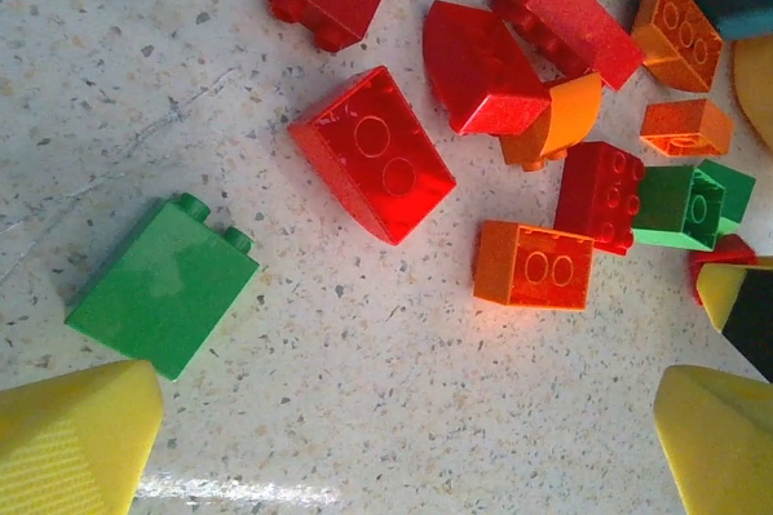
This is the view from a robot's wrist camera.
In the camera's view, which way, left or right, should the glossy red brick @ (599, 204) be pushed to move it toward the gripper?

left

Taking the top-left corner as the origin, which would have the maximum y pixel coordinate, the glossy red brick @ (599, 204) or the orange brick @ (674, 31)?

the glossy red brick

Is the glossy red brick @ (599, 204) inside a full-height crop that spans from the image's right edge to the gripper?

yes

